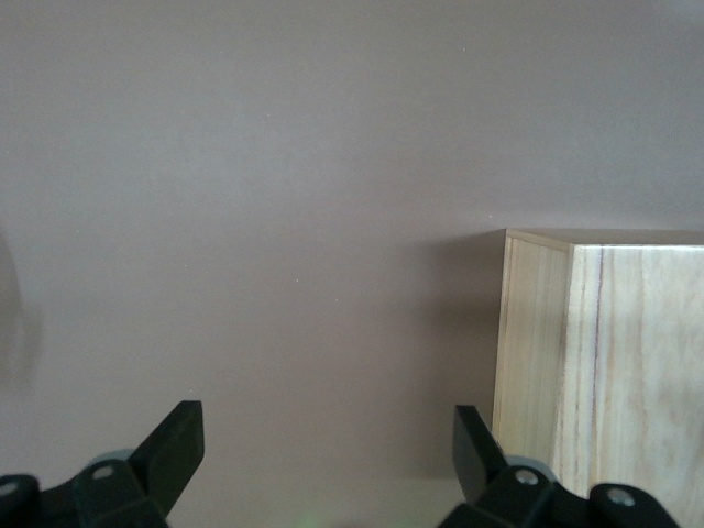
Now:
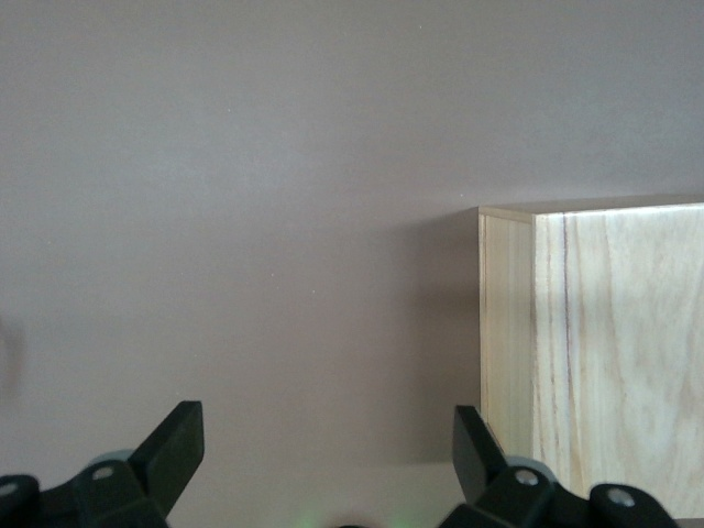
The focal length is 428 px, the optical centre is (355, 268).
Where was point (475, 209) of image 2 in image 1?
[503, 231]
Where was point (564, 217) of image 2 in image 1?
[602, 249]
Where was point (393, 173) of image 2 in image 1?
[425, 189]
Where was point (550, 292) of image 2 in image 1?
[582, 320]
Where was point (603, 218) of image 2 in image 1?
[640, 253]
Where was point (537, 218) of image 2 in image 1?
[575, 248]
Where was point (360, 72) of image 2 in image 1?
[401, 87]
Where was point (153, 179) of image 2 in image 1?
[187, 177]
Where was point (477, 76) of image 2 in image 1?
[516, 101]
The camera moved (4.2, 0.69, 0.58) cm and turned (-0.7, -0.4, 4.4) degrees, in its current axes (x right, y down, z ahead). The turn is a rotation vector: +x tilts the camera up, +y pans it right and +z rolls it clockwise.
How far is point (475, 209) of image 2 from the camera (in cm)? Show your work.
In image 1: (503, 231)
Lens distortion: small
Without the rotation = (503, 231) rotated by (0.7, 0.4, -4.4) degrees = (503, 214)
Shift in x = 503 - 475 = 28 px
Pixels from centre = 503 - 355 = 148 px
Depth = (focal length · move right - pixels from centre · move ahead) / shift = (428 · 4.2 - 148 · 0.58) / 28 = (1797.6 - 85.84) / 28 = 1711.76 / 28 = 61.1 cm
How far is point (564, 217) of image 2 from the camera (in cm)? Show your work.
In image 1: (602, 249)
Lens distortion: small
Without the rotation = (602, 249) rotated by (0.7, 0.4, -4.4) degrees = (604, 225)
Shift in x = 604 - 564 = 40 px
Pixels from centre = 604 - 355 = 249 px
Depth = (focal length · move right - pixels from centre · move ahead) / shift = (428 · 4.2 - 249 · 0.58) / 40 = (1797.6 - 144.42) / 40 = 1653.18 / 40 = 41.3 cm
